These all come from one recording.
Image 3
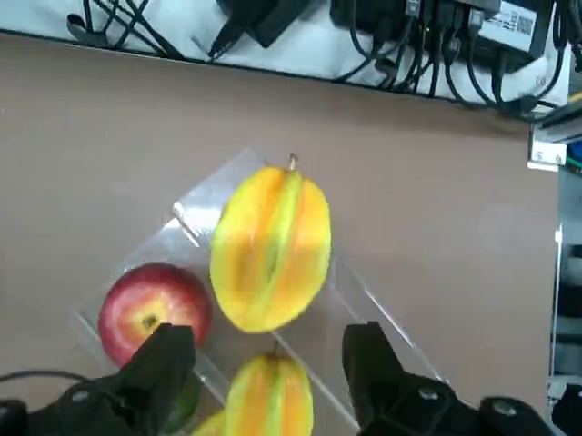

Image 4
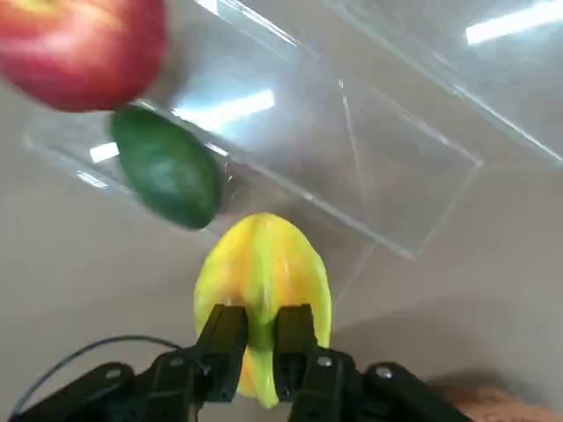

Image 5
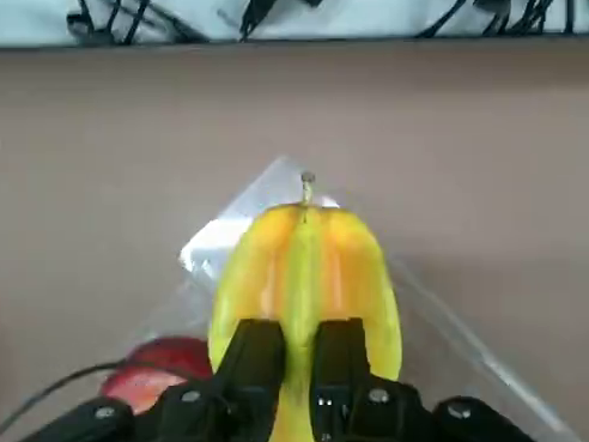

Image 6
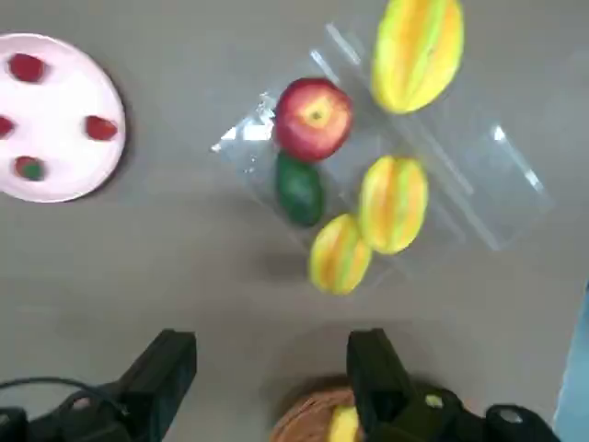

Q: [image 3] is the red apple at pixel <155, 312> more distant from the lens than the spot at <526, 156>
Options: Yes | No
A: No
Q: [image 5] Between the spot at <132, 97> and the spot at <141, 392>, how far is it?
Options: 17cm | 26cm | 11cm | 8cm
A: 26cm
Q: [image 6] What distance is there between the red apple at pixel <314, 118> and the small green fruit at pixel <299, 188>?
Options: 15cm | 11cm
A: 11cm
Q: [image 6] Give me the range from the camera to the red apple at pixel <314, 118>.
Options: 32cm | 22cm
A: 32cm
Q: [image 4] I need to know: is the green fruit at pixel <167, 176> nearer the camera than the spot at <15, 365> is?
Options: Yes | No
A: Yes
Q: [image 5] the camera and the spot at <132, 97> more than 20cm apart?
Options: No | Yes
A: Yes
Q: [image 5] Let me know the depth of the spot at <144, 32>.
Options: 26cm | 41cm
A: 41cm
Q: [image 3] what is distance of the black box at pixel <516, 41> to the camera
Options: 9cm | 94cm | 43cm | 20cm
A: 43cm
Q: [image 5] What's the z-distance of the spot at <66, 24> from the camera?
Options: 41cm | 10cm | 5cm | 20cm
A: 41cm
